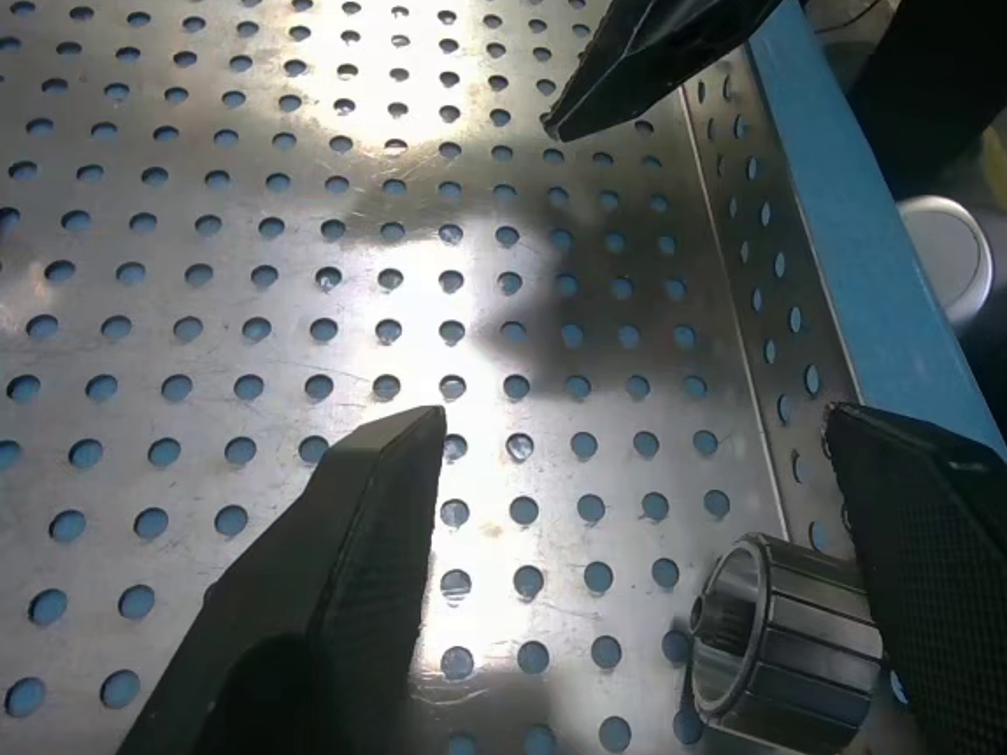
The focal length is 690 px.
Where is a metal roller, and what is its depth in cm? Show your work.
Location: (785, 634)
Edges: (758, 740), (811, 549)
Size in the image = √((811 - 758)² + (740 - 549)²) = 198 px
Real size ≈ 3.2 cm
Distance from the camera = focal length · real size / size in the image = 690 · 3.2 / 198 = 11.2 cm
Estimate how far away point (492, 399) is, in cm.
15.2
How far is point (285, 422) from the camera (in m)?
0.14
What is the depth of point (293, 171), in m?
0.17
